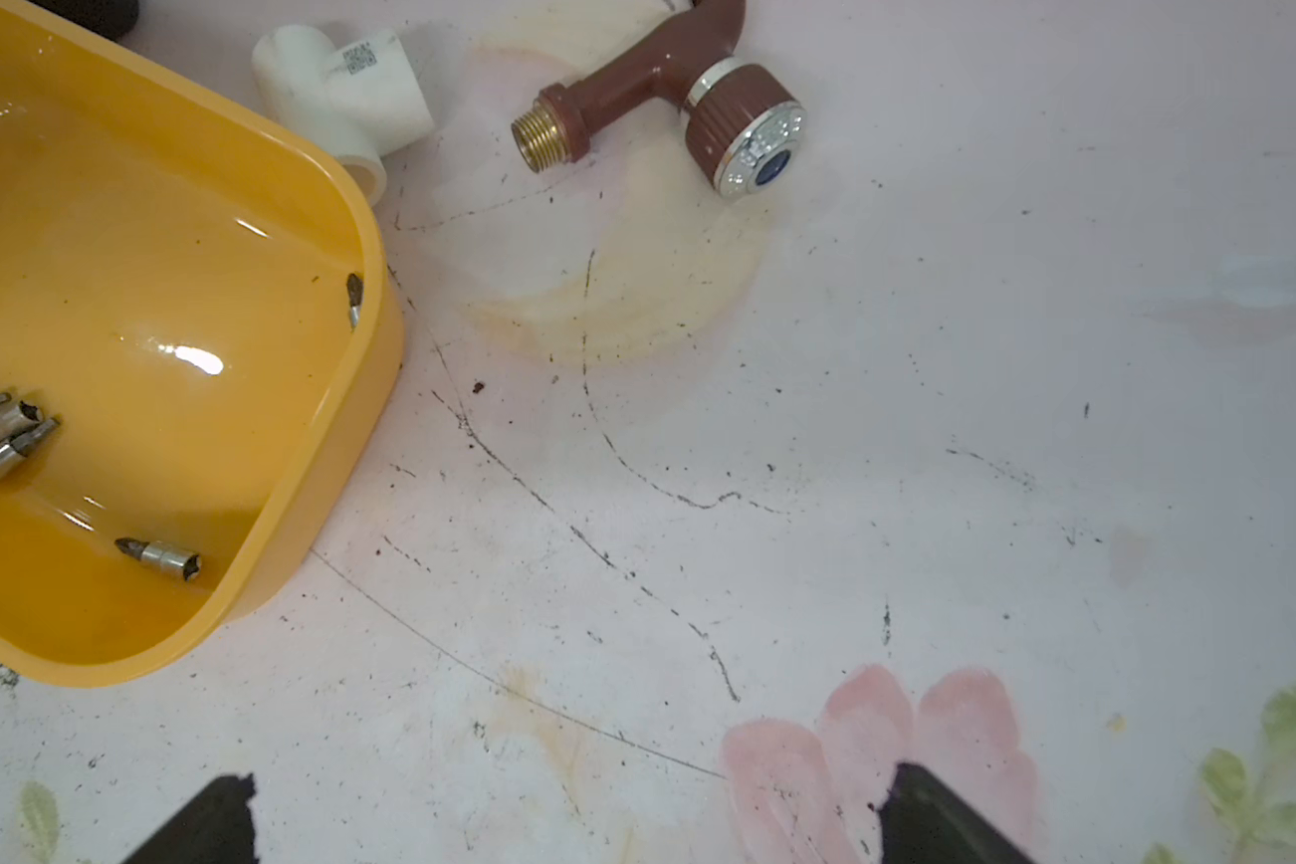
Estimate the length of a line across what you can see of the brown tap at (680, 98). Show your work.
True size ≈ 7.3 cm
Edges: (624, 52), (775, 178)
Apparent size = √((775 − 624)² + (178 − 52)²) = 197 px
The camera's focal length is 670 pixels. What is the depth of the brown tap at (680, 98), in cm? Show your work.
Depth = focal length × true size / apparent size = 670 × 7.3 / 197 = 24.8 cm
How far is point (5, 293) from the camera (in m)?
0.273
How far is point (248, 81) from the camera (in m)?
0.287
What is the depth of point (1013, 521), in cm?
23.8
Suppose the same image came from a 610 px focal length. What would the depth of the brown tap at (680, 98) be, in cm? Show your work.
Depth = focal length × true size / apparent size = 610 × 7.3 / 197 = 22.6 cm
